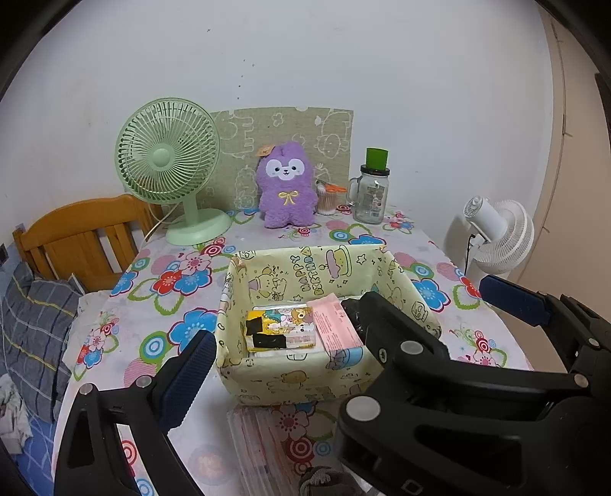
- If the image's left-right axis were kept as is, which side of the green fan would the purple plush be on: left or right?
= right
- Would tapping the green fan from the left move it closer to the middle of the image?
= yes
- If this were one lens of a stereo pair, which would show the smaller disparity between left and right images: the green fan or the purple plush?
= the purple plush
